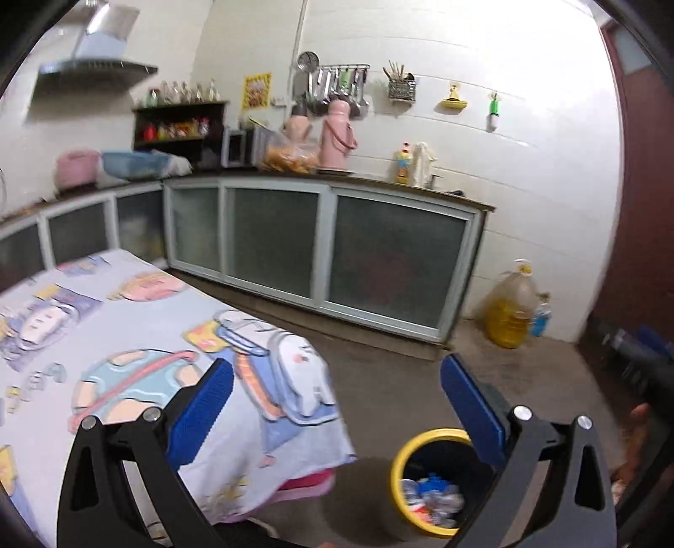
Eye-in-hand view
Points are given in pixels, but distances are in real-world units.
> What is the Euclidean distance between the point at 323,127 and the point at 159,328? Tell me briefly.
Around 1269 mm, point to point.
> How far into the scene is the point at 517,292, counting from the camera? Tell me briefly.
About 1199 mm.
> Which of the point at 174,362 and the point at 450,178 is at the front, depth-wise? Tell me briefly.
The point at 174,362, it seems.
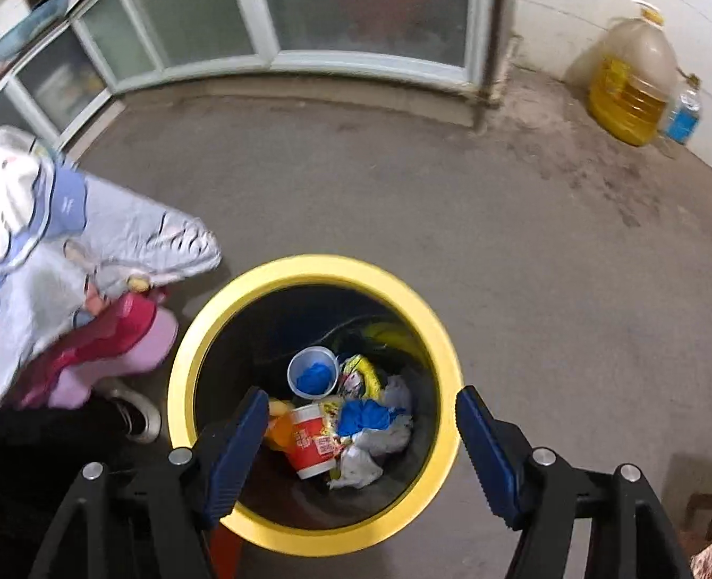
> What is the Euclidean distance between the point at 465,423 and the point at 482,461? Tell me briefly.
Around 18 mm, point to point.
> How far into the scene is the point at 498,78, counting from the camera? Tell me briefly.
About 584 mm.
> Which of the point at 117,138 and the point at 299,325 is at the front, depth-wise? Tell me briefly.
The point at 299,325, it seems.
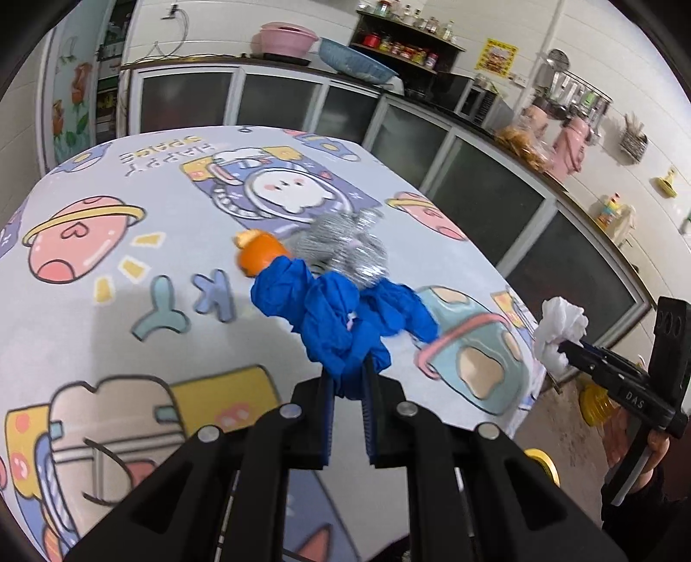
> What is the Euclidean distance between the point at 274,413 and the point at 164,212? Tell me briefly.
Around 292 mm, point to point.
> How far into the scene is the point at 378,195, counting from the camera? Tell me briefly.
About 460 mm.
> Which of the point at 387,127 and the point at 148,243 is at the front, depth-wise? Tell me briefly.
The point at 148,243, it seems.
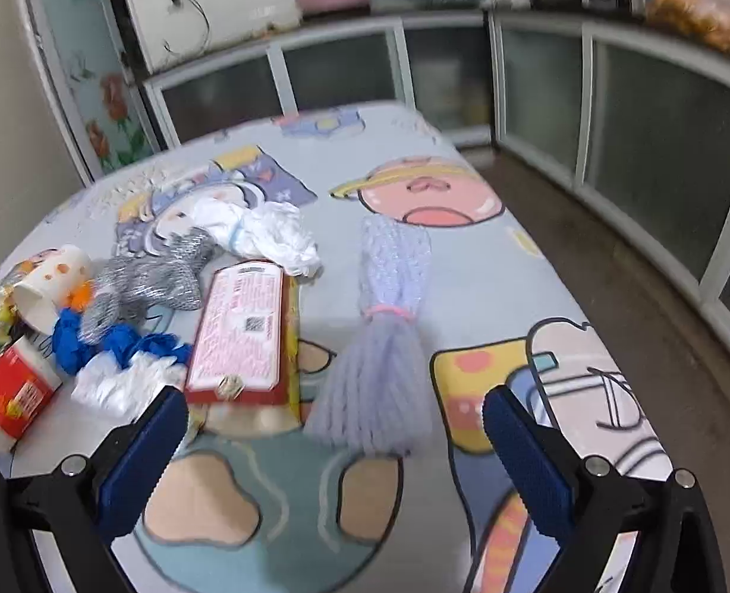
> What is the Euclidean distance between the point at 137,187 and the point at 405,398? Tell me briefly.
Around 583 mm, point to point.
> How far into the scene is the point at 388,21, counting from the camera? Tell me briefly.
About 1069 mm.
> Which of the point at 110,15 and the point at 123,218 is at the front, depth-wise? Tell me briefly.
The point at 123,218, it seems.
